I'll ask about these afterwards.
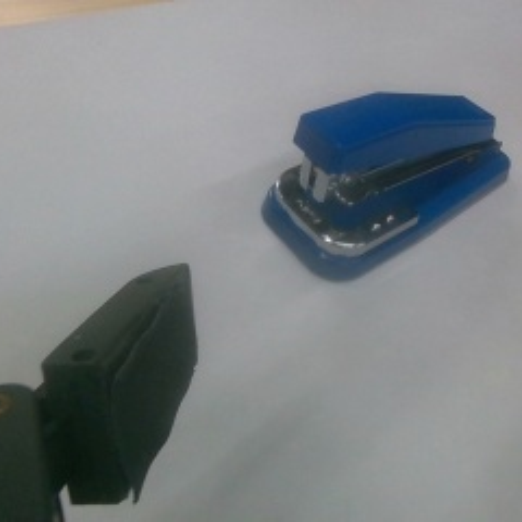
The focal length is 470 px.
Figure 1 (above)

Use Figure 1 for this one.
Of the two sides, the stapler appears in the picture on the right.
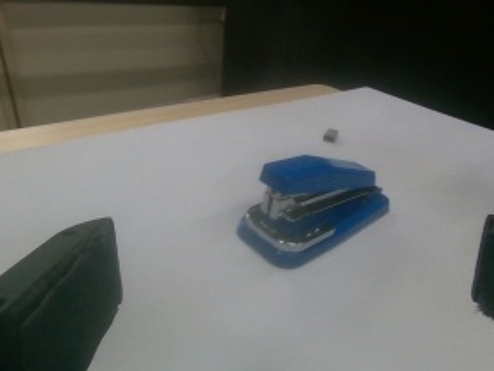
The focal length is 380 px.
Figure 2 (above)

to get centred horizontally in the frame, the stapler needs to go left.
